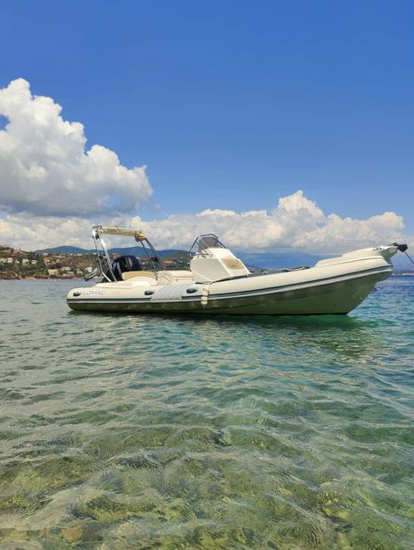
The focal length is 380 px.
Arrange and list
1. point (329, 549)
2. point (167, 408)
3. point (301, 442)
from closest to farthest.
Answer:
point (329, 549) → point (301, 442) → point (167, 408)

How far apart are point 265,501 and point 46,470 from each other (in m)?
1.76

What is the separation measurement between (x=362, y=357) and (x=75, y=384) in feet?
16.9

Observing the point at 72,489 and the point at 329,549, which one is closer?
the point at 329,549

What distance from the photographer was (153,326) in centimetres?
1163

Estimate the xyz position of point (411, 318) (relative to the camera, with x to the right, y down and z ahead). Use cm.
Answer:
(741, 158, 1345)

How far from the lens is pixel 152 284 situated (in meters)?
14.6

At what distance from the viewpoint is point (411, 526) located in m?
2.34

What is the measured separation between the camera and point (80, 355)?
772cm

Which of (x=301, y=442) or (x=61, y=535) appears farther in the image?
(x=301, y=442)

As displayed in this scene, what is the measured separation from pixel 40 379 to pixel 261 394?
3.39 metres

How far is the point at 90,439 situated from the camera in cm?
366

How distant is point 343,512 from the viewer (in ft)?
8.13

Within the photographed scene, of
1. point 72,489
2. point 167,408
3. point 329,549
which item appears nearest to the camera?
point 329,549

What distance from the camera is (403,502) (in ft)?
8.45

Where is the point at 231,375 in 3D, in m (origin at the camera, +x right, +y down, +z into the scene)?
(0.39, 1.59, 5.99)

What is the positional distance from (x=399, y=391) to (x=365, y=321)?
7809mm

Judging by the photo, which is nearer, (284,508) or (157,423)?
(284,508)

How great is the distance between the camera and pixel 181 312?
13216mm

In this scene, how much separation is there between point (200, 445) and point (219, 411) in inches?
35.6

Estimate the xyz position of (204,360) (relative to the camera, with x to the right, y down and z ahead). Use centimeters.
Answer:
(-5, 160, 707)

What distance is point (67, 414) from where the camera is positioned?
4.35 metres

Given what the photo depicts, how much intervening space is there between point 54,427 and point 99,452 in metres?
0.85
